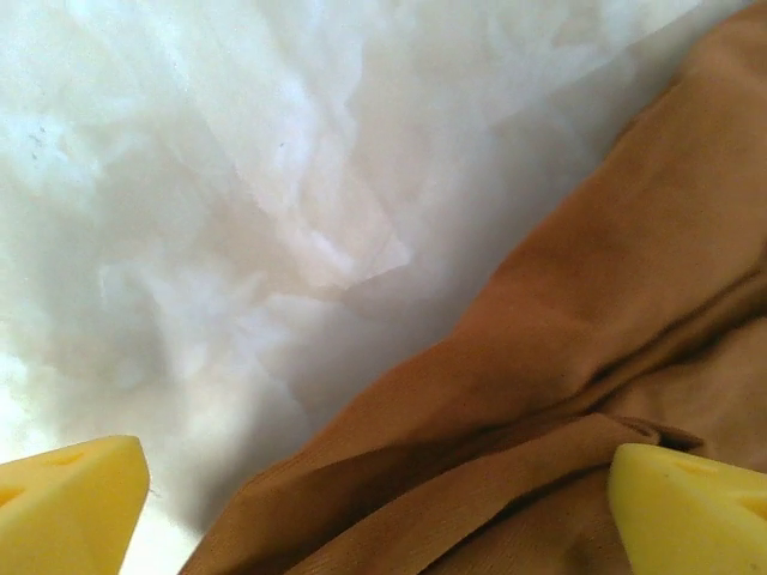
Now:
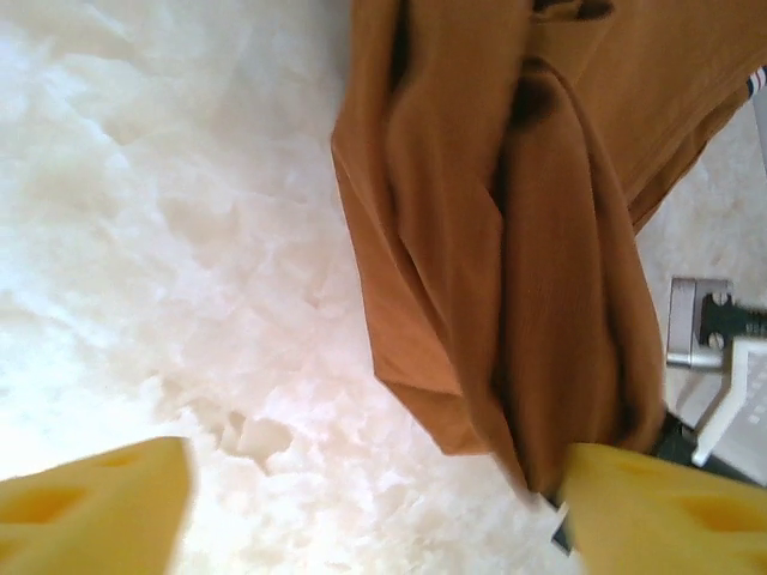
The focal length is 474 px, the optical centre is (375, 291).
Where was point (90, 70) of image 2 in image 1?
[294, 313]
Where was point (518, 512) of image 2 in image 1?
out of view
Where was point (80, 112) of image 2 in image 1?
[267, 368]
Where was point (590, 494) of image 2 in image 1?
on the gripper
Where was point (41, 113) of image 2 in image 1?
[217, 369]
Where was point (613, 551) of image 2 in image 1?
on the gripper
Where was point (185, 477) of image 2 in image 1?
on the gripper
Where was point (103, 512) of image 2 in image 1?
on the gripper
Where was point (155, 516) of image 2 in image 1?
on the gripper
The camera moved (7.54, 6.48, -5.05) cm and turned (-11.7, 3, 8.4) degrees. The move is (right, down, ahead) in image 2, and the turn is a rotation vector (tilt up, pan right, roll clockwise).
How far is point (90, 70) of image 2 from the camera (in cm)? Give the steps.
Match in image 1: (294, 313)
Lens distortion: small
Corrected for the turn = (294, 313) rotated by (11.7, -3, -8.4) degrees = (264, 229)
Disparity in x = 264 − 90 = 174 px
Pixels from centre = 264 − 375 = -111 px
Depth = (focal length × move right − pixels from centre × move ahead) / disparity = (474 × 7.54 − (-111) × (-5.05)) / 174 = (3573.96 − 560.55) / 174 = 3013.41 / 174 = 17.3 cm
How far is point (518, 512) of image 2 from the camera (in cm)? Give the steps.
Match in image 1: out of view, so can't triangulate
Depth by eye ≈ 36.5 cm
